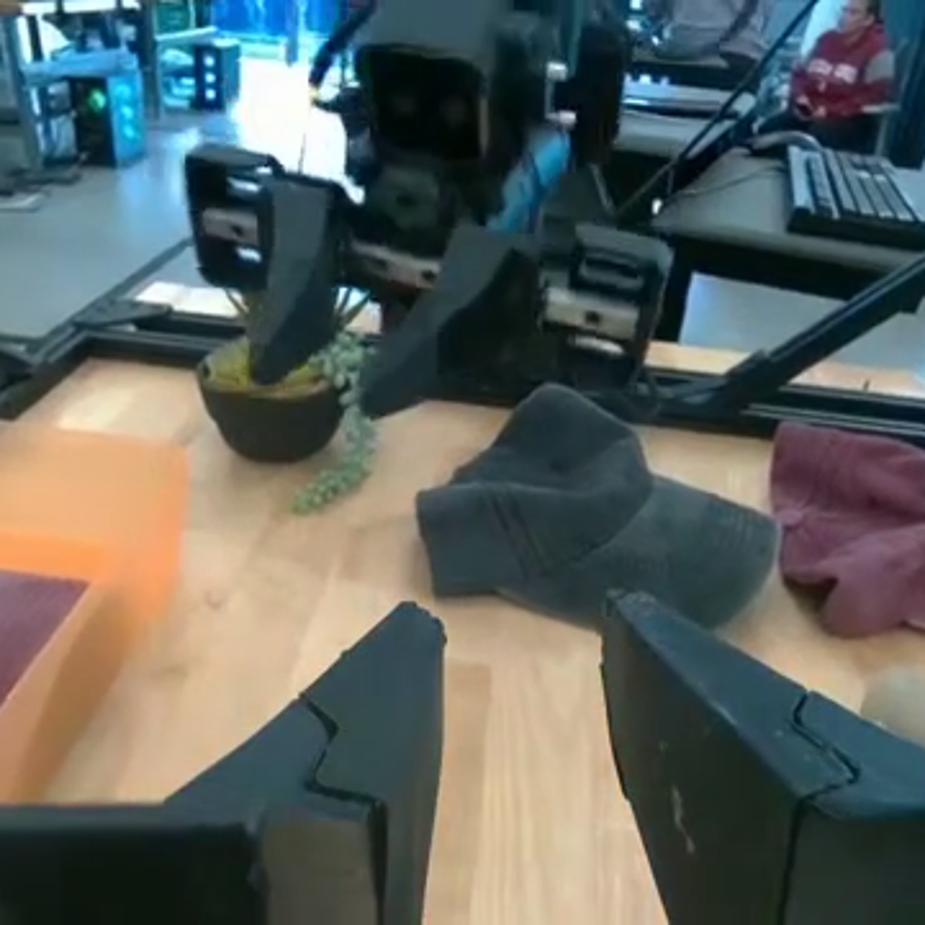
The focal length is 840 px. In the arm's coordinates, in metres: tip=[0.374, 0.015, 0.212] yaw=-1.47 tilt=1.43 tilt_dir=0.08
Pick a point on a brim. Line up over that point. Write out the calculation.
Brim: pixel (692, 553)
Spot straight below the gripper: below the picture
Gap right in the picture ≈ 0.140 m
Gap up in the picture ≈ 0.282 m
Picture right, in the arm's axes = (cos(yaw), sin(yaw)) = (cos(-1.47), sin(-1.47)) = (0.101, -0.995)
Picture up, in the arm's axes = (-sin(yaw), cos(yaw)) = (0.995, 0.101)
Move = gap right × picture right + gap up × picture up = 0.140 × (0.101, -0.995) + 0.282 × (0.995, 0.101) = (0.295, -0.111) m
Target = tip + move = (0.374, 0.015) + (0.295, -0.111) = (0.669, -0.096) m
Distance to move = √(0.295² + (-0.111)²) = 0.315 m
Lined up before moving (within 0.02 m)? 0.315 ≥ 0.02, so no
